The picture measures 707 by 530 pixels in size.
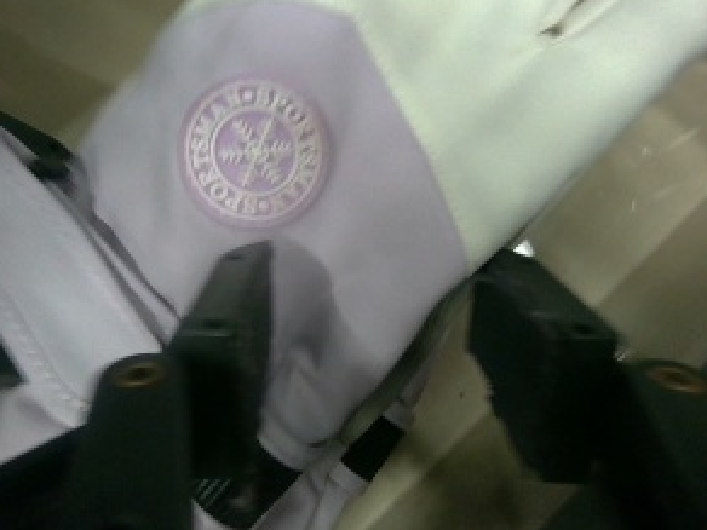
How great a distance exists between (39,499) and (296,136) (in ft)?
0.242

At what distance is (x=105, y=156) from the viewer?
0.111m

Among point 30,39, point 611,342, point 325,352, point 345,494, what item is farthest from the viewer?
point 30,39

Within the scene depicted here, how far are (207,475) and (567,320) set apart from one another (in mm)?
55

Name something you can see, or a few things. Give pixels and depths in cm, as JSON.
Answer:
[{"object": "round badge", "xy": [257, 153], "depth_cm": 10.3}]

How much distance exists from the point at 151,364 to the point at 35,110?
152 mm

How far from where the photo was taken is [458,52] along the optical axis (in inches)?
4.19

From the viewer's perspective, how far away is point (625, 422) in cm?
6.6

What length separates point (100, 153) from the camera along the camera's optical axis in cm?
11.2

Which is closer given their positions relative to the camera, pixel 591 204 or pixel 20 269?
pixel 20 269

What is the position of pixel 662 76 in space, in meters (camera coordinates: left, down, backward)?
(-0.062, -0.038, -0.109)

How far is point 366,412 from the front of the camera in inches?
5.19

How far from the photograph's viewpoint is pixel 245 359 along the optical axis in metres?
0.071

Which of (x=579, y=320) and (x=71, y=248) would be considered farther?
(x=71, y=248)

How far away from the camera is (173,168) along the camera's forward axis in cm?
10.3

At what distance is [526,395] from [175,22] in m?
0.104

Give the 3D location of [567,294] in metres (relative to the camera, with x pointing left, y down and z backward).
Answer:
(-0.033, 0.004, -0.084)

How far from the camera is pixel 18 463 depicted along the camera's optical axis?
59 millimetres
